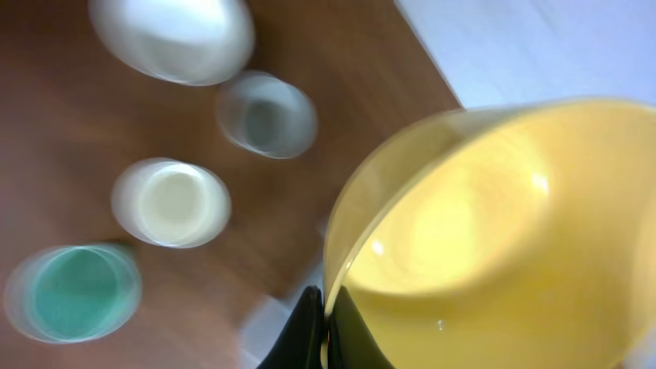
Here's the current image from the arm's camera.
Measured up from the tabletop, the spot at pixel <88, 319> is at 64 mm.
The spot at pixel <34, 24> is 0 mm above the tabletop.
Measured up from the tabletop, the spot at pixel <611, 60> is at 207 mm.
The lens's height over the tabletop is 409 mm.
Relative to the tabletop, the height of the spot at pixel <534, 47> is 143 mm.
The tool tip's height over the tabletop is 322 mm.
